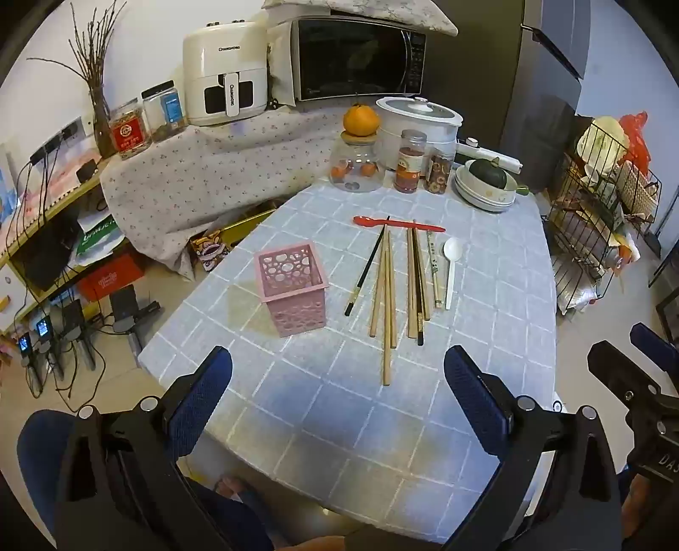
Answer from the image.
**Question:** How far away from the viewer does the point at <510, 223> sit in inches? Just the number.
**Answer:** 21.2

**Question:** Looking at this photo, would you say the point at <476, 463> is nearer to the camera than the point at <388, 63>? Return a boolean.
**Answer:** True

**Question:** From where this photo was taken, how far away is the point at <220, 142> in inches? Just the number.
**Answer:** 22.4

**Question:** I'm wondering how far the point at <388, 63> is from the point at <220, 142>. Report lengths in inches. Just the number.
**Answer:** 21.3

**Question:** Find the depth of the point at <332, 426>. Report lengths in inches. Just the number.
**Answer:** 10.9

